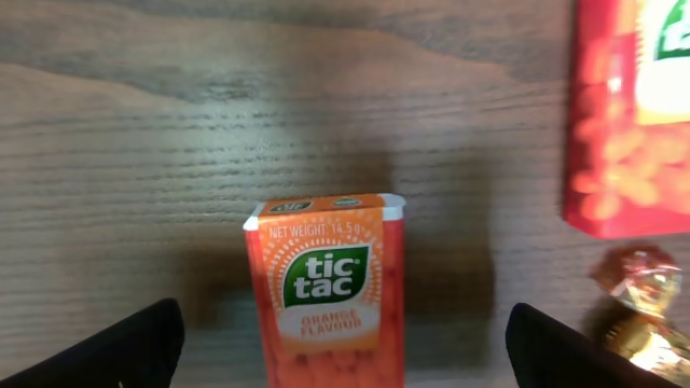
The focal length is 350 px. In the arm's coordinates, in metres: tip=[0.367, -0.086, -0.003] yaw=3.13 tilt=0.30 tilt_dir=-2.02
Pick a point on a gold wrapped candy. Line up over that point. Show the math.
Gold wrapped candy: pixel (637, 313)
Spot straight below the gripper: (338, 324)
Error right in the picture ≈ 0.085 m
Error up in the picture ≈ 0.001 m
Picture right, in the arm's axes = (cos(yaw), sin(yaw)) = (cos(3.13), sin(3.13)) = (-1.000, 0.012)
Picture up, in the arm's axes = (-sin(yaw), cos(yaw)) = (-0.012, -1.000)
Move = error right × picture right + error up × picture up = 0.085 × (-1.000, 0.012) + 0.001 × (-0.012, -1.000) = (-0.085, 0.000) m
New position = tip + move = (0.367, -0.086) + (-0.085, 0.000) = (0.282, -0.086) m
Distance to move = √((-0.085)² + 0.000²) = 0.085 m
Lined up already (within 0.02 m)? 0.085 ≥ 0.02, so no
